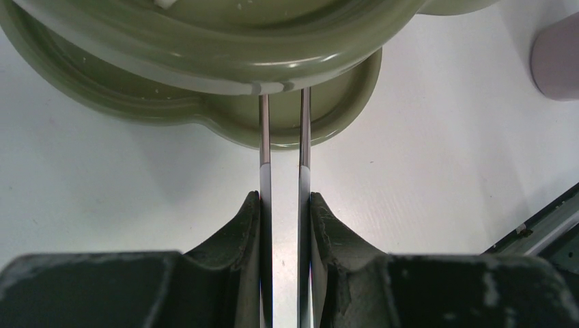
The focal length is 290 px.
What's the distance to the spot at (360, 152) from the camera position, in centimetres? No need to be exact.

approx. 25 centimetres

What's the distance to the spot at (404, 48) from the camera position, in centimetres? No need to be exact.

approx. 26 centimetres

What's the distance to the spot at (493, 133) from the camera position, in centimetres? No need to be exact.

approx. 29 centimetres

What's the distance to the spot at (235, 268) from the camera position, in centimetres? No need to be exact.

approx. 7 centimetres

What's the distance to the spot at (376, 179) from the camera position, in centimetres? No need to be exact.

approx. 25 centimetres

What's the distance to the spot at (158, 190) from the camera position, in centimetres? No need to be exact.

approx. 20 centimetres

